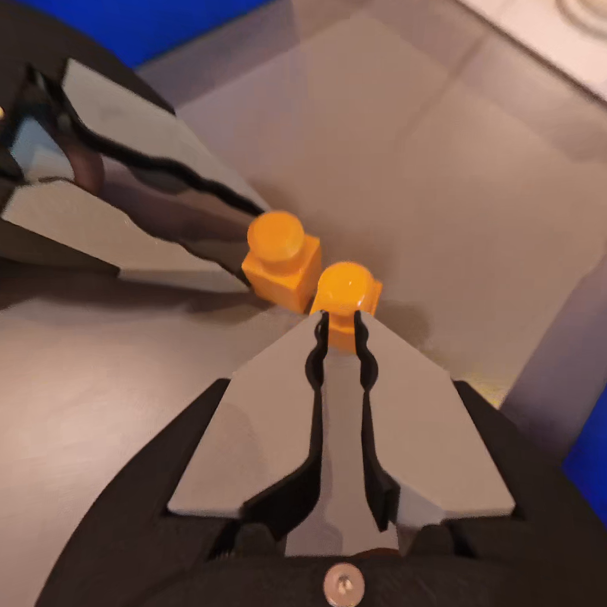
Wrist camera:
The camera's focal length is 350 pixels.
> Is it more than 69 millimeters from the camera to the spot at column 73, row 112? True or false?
true
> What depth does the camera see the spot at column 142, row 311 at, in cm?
22.6 centimeters
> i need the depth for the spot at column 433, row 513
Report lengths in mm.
57 millimeters
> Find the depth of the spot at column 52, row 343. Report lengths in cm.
22.4 centimeters
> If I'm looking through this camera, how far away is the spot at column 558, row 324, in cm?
19.6 centimeters
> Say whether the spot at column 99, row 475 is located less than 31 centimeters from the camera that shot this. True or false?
true
